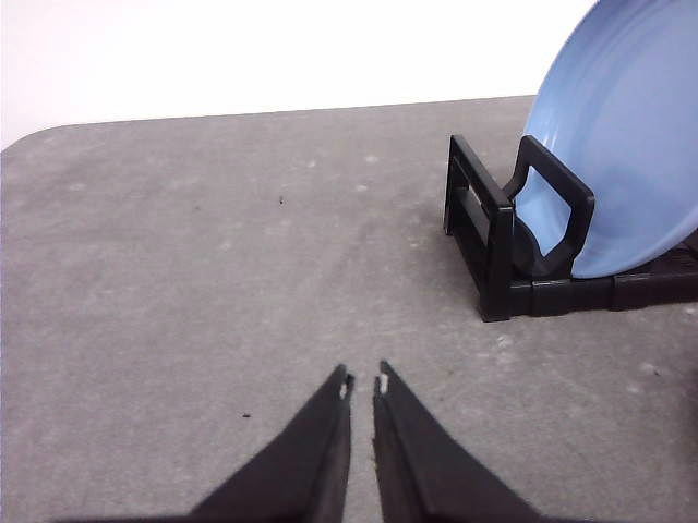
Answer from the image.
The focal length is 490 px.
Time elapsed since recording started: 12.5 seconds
Find the distance between the blue plate seen at [627, 143] and point [534, 253]. Roughly is fine.
93 mm
whats closer to the camera point [453, 27] or point [534, 253]
point [534, 253]
point [253, 307] vs point [5, 180], which is further away
point [5, 180]
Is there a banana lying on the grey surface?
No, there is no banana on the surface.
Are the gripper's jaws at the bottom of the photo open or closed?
Slightly open
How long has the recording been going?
The recording has been going for 12.5 seconds.
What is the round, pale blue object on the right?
A plate
